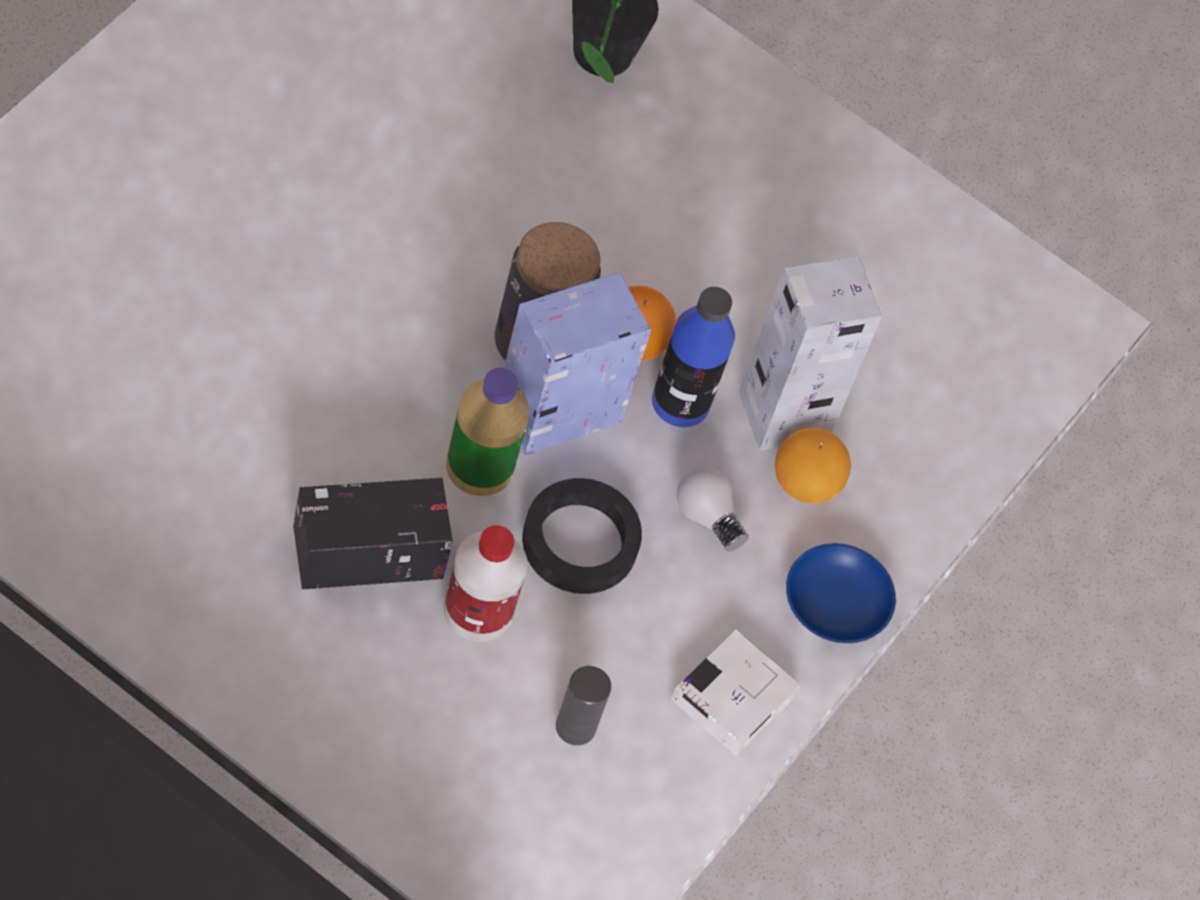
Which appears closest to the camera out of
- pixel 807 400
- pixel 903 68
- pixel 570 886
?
pixel 570 886

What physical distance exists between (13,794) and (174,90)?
0.724 meters

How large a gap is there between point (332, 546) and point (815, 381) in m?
0.465

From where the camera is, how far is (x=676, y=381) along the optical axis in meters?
3.064

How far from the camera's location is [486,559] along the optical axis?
288.6cm

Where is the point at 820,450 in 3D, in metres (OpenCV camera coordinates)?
(0.201, 0.000, 3.058)

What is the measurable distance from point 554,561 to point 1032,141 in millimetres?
1690

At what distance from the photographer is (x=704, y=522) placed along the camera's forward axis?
9.995 feet

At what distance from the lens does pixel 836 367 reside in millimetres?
3021

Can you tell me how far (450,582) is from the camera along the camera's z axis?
2944mm

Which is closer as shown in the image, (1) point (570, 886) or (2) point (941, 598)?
(1) point (570, 886)

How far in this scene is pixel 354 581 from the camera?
2980 millimetres

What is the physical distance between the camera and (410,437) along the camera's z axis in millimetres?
3073

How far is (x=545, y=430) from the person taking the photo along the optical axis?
3.056 meters

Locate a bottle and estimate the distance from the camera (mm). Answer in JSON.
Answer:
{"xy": [488, 434], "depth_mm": 2963}

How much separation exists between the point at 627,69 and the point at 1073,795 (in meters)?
1.177

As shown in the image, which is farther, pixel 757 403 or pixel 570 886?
pixel 757 403

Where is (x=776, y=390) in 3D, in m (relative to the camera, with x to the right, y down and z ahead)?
(0.160, -0.054, 3.047)
